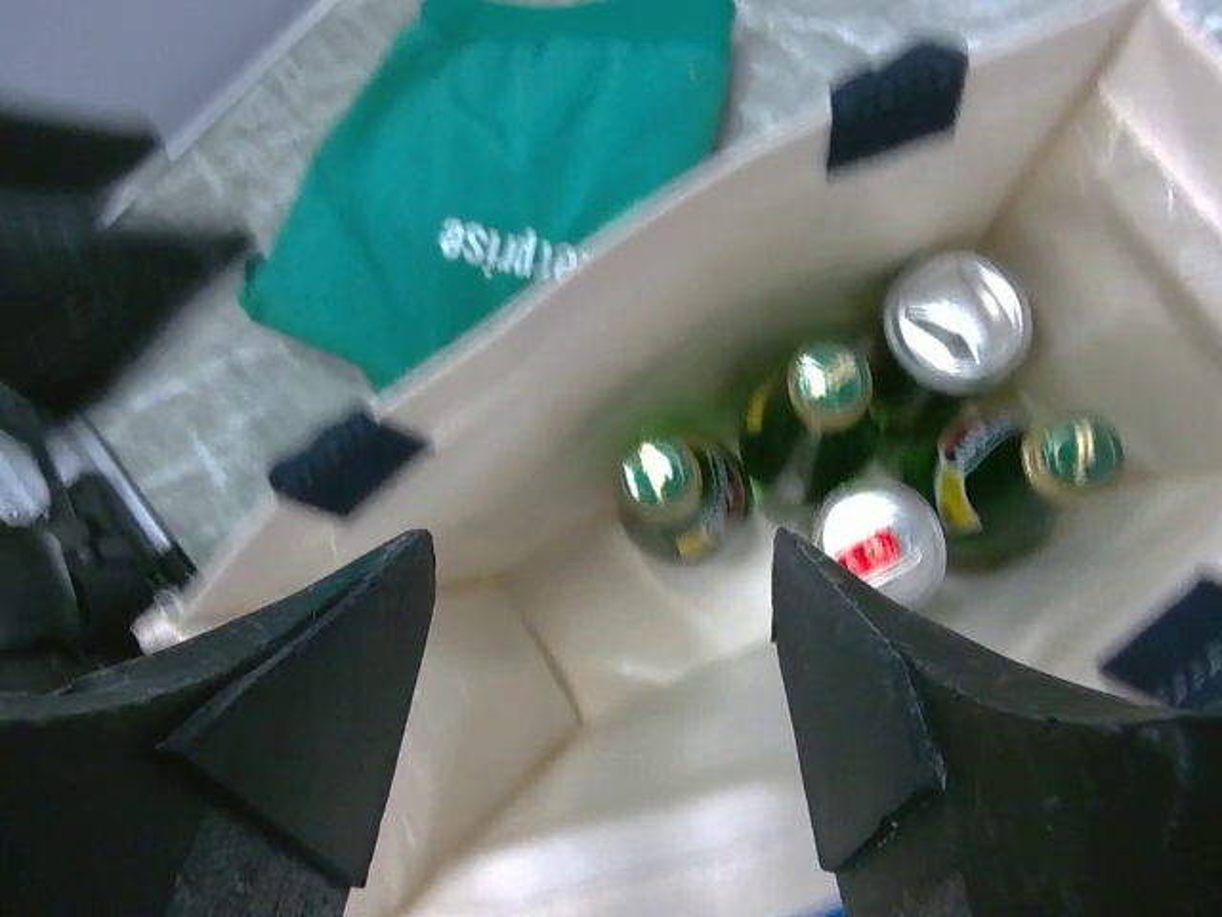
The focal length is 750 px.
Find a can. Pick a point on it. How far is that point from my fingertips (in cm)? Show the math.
Where the fingertips would meet: at (598, 547), depth ≈ 14.9 cm
Can: at (875, 526), depth ≈ 30.4 cm
Forward = object depth − fingertip depth = 30.4 − 14.9 = 15.5 cm
Right of the fingertips ≈ 10.7 cm
Down from the fingertips ≈ 1.1 cm
Total distance = √(forward² + right² + down²) = √(15.5² + 10.7² + 1.1²) = 18.9 cm
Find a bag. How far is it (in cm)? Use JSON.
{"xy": [600, 763], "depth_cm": 33.9}
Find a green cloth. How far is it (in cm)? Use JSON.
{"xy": [506, 128], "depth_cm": 44.5}
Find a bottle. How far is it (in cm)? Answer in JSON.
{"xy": [684, 495], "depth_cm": 26.7}
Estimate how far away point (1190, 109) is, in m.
0.198
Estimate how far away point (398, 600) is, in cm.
12.6
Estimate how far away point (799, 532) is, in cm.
43.2
